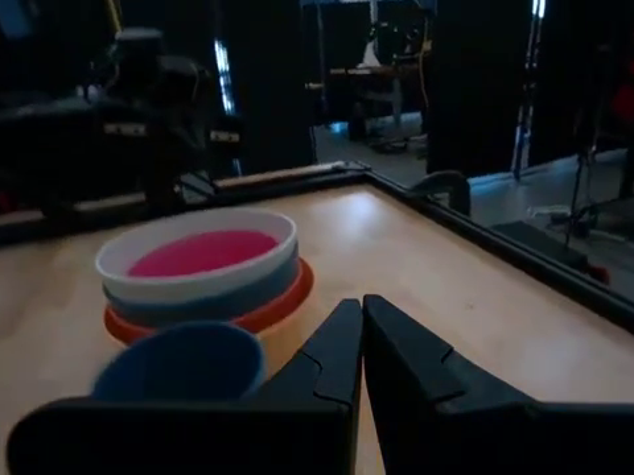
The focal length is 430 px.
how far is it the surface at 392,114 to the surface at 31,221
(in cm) They're about 456.9 cm apart.
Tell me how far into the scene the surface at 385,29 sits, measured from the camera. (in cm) Its depth is about 439.6 cm.
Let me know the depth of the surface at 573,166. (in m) 3.497 m or so.
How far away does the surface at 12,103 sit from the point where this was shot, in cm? Close to 104.2 cm.
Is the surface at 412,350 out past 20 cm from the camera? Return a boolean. false
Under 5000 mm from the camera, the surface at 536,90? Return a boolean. true
